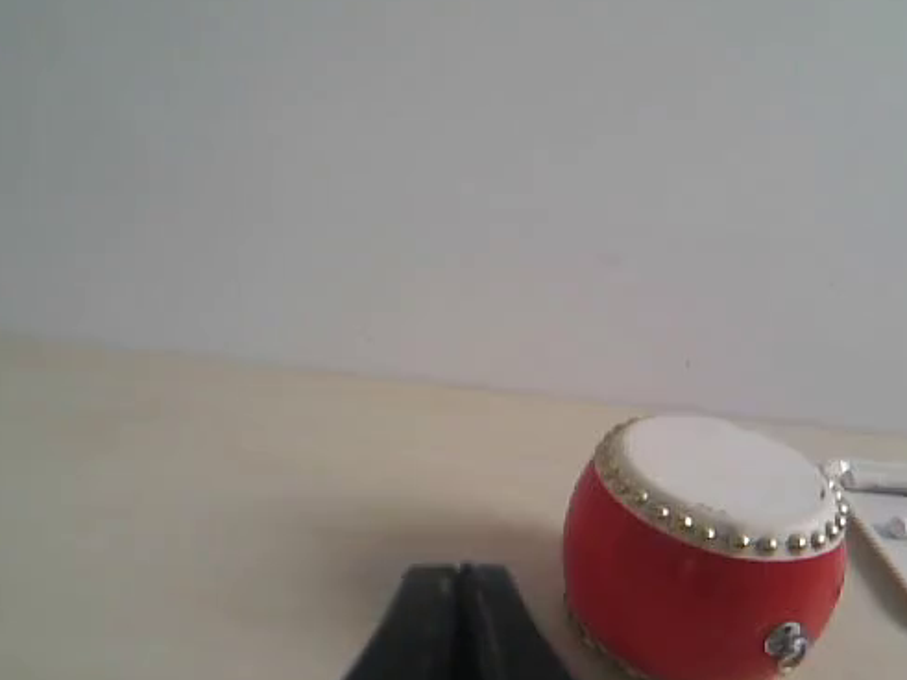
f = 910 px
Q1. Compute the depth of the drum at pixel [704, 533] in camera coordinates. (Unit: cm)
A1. 39.6 cm

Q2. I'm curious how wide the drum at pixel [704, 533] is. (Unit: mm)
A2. 131 mm

